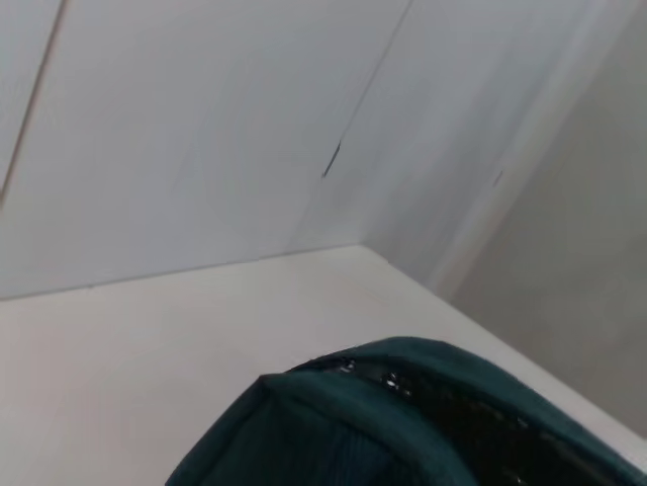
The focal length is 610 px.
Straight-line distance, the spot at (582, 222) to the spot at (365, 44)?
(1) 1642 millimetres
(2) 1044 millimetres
2

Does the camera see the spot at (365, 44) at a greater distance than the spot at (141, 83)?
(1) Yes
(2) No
1

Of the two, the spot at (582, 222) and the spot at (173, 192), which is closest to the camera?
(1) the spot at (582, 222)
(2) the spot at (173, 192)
2

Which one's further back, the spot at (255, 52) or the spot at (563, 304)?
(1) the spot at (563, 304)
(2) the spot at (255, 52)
1

